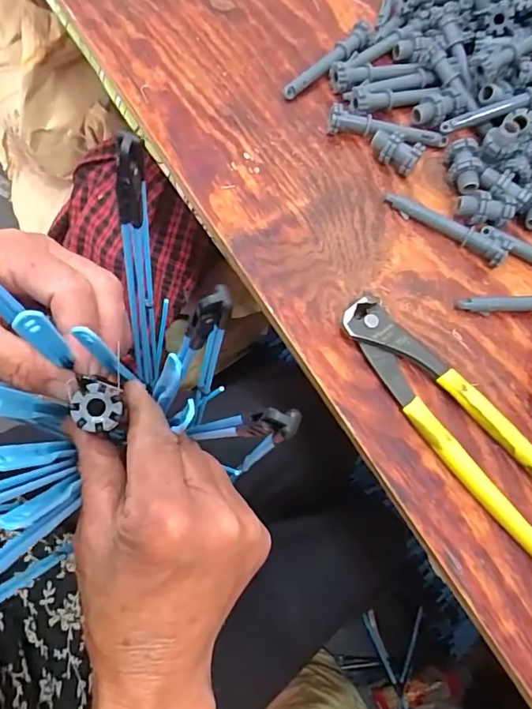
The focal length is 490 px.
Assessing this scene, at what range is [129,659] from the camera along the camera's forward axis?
0.202 metres

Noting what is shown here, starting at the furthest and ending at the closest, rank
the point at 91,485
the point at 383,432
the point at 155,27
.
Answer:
the point at 155,27 → the point at 383,432 → the point at 91,485

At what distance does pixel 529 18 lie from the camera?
413 mm

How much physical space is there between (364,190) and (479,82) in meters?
0.132

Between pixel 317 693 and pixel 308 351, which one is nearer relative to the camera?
pixel 308 351

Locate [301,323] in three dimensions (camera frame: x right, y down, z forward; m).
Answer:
(0.024, -0.021, 0.331)

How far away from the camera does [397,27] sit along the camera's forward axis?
0.428m

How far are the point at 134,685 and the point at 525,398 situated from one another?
284mm

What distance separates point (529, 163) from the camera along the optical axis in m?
0.379

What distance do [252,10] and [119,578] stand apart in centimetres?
46.5

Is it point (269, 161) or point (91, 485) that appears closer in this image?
point (91, 485)

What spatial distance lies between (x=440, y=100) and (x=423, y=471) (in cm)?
29.0

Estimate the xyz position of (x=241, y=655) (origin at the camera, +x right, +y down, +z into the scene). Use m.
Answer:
(-0.023, 0.273, 0.444)

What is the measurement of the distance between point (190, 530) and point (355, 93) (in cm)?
35.5

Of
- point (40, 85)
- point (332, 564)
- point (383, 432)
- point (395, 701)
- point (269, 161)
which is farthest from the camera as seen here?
point (395, 701)

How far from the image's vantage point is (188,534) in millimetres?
197

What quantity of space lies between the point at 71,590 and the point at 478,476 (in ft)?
0.944

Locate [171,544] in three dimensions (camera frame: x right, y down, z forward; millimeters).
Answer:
(-37, 75, 194)

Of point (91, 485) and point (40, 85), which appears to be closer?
point (91, 485)

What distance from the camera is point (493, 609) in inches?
11.17

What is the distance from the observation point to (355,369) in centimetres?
32.4

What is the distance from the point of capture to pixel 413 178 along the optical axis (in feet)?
1.258

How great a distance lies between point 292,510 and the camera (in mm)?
527
